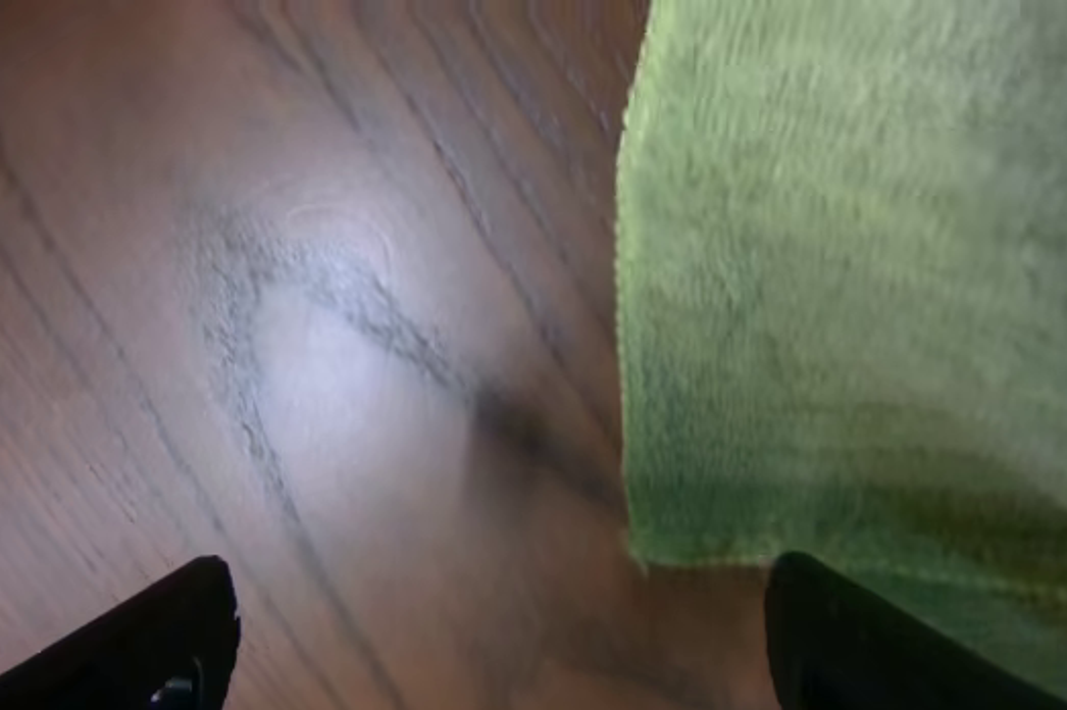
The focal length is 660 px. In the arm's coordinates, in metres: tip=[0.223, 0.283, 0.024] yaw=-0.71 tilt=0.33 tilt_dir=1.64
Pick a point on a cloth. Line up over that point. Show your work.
Cloth: pixel (886, 174)
Going straight down, the gripper lands at: (536, 507)
Error right in the image ≈ 0.054 m
Error up in the image ≈ 0.063 m
Image right, in the arm's axes = (cos(yaw), sin(yaw)) = (cos(-0.71), sin(-0.71)) = (0.758, -0.652)
Image up, in the arm's axes = (-sin(yaw), cos(yaw)) = (0.652, 0.758)
Move = error right × image right + error up × image up = 0.054 × (0.758, -0.652) + 0.063 × (0.652, 0.758) = (0.082, 0.013) m
New position = tip + move = (0.223, 0.283) + (0.082, 0.013) = (0.305, 0.296) m
Length of the move = √(0.082² + 0.013²) = 0.083 m
Lined up before moving (within 0.02 m)? 0.083 ≥ 0.02, so no
